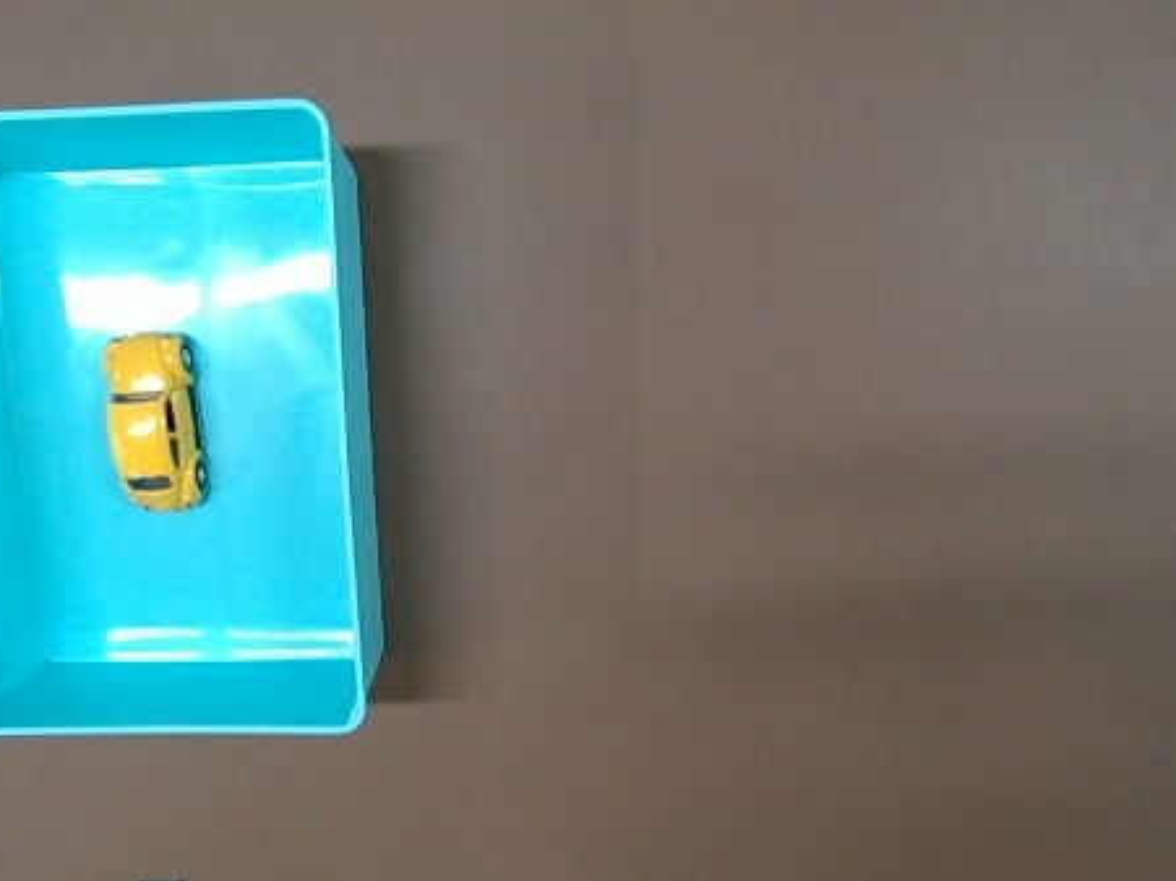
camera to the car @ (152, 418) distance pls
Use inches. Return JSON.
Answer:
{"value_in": 22.8}
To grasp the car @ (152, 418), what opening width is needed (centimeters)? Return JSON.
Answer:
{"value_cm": 4.9}
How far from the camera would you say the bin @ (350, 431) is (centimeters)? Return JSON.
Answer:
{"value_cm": 53.2}
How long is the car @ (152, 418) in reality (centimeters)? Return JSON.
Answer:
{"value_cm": 10.2}
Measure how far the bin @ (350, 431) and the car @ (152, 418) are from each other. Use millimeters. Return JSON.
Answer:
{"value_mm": 132}
